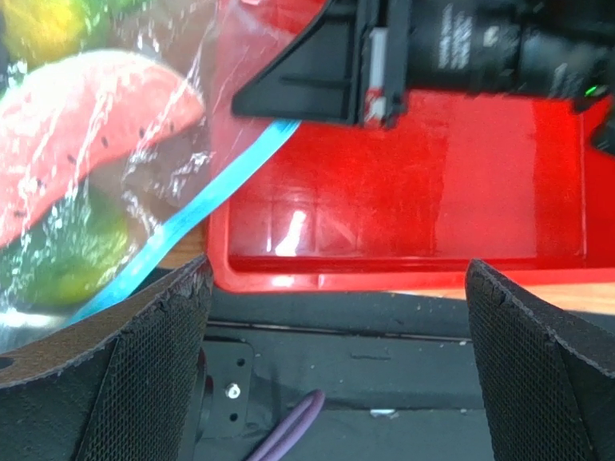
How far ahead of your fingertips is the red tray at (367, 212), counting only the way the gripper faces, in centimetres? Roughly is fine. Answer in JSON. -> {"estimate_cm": 20}
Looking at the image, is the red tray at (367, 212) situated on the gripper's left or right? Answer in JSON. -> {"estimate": "right"}
